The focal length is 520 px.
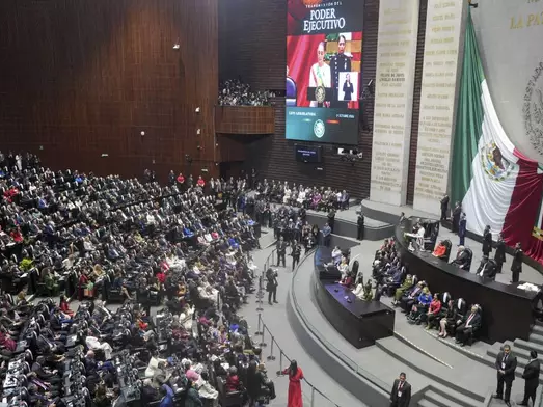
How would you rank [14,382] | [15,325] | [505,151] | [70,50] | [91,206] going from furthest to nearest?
[70,50] → [91,206] → [505,151] → [15,325] → [14,382]

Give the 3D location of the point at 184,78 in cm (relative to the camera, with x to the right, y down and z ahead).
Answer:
(-427, -612, 2572)

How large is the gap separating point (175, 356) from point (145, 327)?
1.27 m

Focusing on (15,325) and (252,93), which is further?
(252,93)

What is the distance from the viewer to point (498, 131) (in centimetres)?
1603

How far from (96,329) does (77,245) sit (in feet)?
18.3

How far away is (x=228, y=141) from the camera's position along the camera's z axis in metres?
26.8

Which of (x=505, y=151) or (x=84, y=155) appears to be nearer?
(x=505, y=151)

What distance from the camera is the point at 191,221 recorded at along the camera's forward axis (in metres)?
19.6

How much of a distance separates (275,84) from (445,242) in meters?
14.7

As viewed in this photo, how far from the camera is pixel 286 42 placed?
25647mm

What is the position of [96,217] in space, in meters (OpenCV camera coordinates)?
(-6.14, 0.49, 18.46)

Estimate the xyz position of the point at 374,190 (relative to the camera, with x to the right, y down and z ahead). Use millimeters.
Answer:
(4613, -582, 23393)

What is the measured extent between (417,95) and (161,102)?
12391 mm

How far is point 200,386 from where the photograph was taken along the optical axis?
9834 millimetres

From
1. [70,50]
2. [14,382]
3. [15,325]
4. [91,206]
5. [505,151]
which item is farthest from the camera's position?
[70,50]

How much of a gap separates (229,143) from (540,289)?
18185 millimetres

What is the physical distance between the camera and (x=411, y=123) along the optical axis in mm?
21959

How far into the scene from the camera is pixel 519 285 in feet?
38.8

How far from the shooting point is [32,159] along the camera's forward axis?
2370cm

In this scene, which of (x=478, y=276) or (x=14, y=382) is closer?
(x=14, y=382)

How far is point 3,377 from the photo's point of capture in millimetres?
9864

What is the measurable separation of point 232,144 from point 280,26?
250 inches
